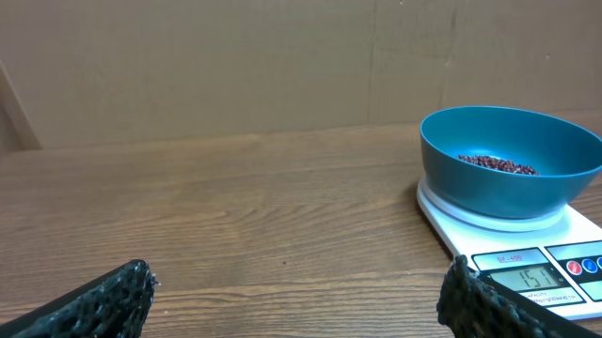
Prompt: Say how far the tool tip is from the bowl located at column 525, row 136. In cm, please.
Response: 38.8

Prompt: Work out how far left or right the scale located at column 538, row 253 is from the claw. In cm, please. Count left as positive.
Response: -22.0

Prompt: What is the remaining forward travel for the fingers to reach the scale, in cm?
Response: 14.8

